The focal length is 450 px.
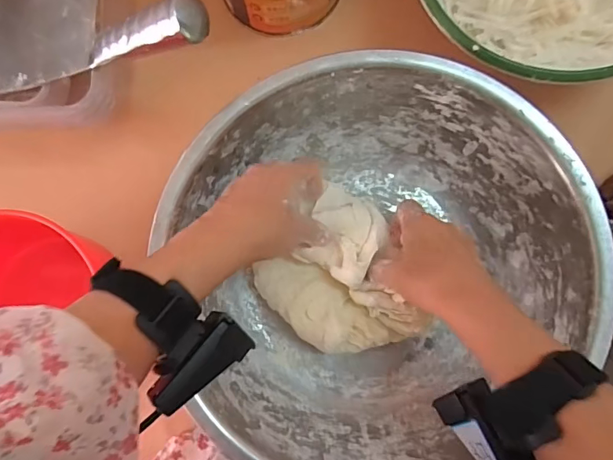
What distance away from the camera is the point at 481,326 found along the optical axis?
299 millimetres

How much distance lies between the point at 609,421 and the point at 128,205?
0.453m

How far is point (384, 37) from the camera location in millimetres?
491

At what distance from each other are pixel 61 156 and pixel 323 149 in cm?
27.3

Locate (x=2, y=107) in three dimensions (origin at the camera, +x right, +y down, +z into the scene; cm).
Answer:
(-24.9, -10.0, 35.5)

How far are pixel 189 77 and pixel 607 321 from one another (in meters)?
0.437

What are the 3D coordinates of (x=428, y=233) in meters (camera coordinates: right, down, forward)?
(0.095, 0.003, 0.363)

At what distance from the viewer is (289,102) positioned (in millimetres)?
375

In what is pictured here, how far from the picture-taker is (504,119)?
36.5 centimetres

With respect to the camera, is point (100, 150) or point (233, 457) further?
point (100, 150)

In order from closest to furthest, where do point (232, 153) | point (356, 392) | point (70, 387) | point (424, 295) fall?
point (70, 387)
point (424, 295)
point (232, 153)
point (356, 392)

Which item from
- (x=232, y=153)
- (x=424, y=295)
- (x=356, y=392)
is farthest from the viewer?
(x=356, y=392)

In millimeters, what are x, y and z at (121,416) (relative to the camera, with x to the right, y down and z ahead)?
(-94, 95, 222)

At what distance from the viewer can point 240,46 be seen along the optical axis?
0.480 m

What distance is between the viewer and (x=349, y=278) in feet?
1.268

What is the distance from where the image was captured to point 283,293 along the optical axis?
0.404 metres

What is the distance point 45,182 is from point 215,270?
0.295 metres

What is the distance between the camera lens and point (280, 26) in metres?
0.455

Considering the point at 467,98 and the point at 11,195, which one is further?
the point at 11,195

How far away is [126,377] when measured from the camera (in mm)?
228

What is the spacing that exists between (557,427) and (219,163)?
0.297 metres

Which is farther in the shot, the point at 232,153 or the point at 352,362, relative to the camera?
the point at 352,362

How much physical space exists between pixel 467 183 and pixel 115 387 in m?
0.351
